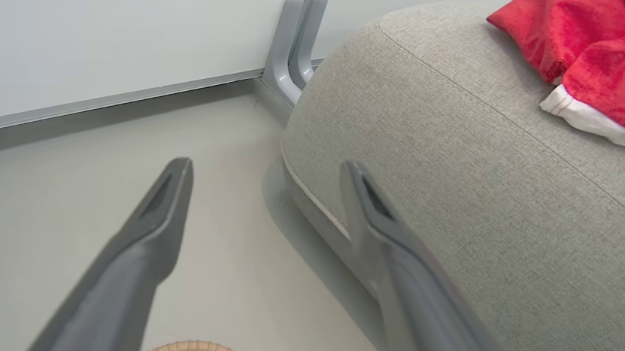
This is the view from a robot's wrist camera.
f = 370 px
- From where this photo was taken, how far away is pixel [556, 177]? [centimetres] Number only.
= 32.7
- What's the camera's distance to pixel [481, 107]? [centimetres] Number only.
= 35.2
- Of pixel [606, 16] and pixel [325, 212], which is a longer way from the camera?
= pixel [325, 212]
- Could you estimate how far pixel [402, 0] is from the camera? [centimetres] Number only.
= 89.6
